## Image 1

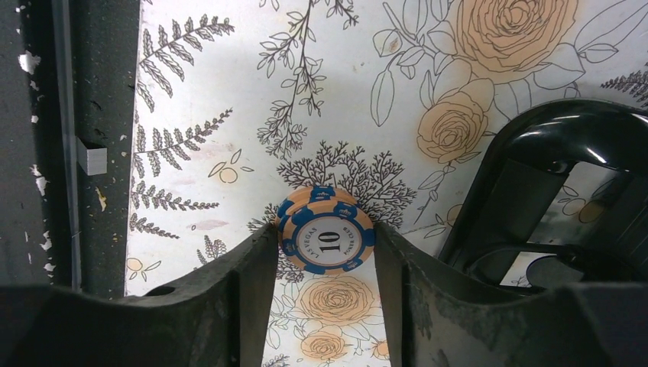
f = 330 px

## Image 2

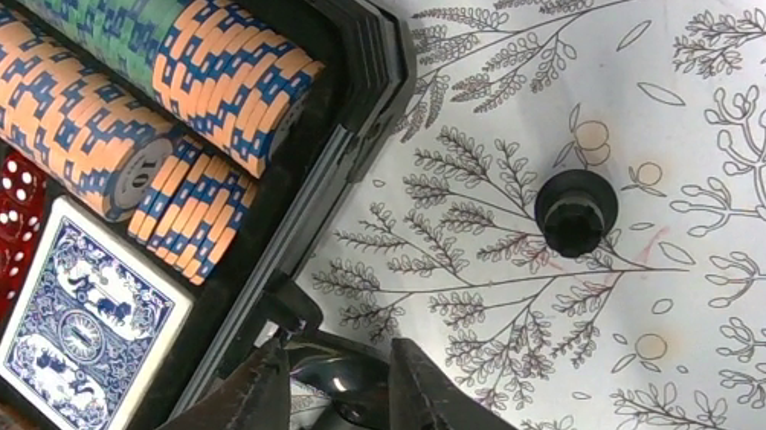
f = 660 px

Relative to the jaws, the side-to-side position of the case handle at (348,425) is 3 millimeters right.
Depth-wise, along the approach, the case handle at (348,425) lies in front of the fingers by 25 millimeters.
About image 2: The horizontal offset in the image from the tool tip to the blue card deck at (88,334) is 96 millimeters left.
